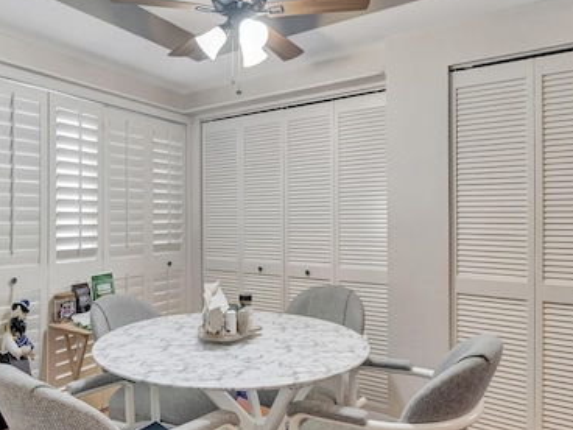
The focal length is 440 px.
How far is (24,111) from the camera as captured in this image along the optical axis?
252cm

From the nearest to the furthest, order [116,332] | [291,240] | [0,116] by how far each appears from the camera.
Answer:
1. [116,332]
2. [0,116]
3. [291,240]

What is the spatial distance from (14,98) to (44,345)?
1530 mm

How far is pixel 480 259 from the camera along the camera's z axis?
257 centimetres

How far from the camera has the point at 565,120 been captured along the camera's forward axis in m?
2.39

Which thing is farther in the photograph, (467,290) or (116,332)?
(467,290)

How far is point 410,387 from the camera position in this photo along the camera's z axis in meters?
2.79

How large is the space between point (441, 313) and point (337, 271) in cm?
79

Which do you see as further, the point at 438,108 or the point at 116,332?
the point at 438,108

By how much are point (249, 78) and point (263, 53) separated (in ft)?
4.50

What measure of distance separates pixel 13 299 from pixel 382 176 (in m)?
2.44

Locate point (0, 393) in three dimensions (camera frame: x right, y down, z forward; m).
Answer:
(-0.76, 0.48, 1.09)

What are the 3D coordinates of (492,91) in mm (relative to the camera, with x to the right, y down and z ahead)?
(1094, -666, 2550)

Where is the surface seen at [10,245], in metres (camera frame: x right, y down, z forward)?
(-1.64, 0.18, 2.43)

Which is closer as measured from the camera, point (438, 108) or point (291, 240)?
point (438, 108)

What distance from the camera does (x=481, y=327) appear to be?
257 cm

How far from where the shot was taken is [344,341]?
191cm

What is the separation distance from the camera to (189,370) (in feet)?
4.90

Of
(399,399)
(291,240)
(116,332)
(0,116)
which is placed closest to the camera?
(116,332)

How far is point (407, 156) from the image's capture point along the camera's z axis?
271 cm

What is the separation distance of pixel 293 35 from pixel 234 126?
1.13 meters

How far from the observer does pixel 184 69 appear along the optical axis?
3.19 meters

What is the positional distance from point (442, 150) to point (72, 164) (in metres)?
2.30
